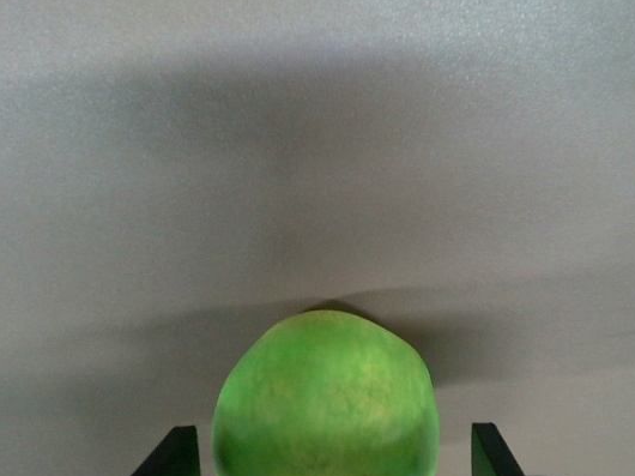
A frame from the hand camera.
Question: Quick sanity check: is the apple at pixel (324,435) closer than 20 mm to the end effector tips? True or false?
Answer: False.

